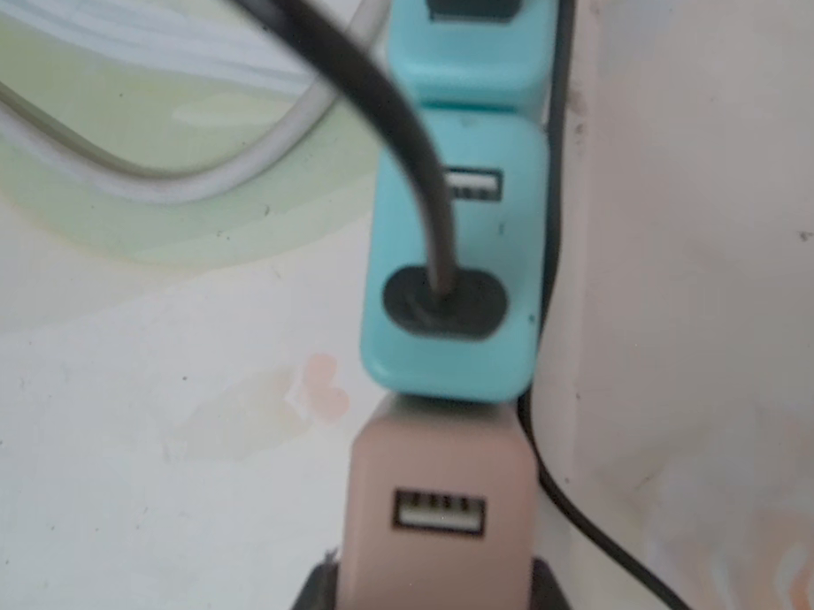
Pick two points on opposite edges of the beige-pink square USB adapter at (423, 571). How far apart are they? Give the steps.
True size ≈ 2.6 cm
Opposite edges: (338, 566), (531, 579)
Size in pixels = √((531 − 338)² + (579 − 566)²) = 193 px
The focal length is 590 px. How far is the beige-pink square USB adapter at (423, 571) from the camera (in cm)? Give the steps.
Depth = focal length × true size / size in pixels = 590 × 2.6 / 193 = 7.9 cm
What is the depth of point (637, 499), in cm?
14.4
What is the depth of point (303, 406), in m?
0.157
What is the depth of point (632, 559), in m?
0.142
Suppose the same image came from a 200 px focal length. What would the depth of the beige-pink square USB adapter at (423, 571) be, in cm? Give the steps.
Depth = focal length × true size / size in pixels = 200 × 2.6 / 193 = 2.7 cm
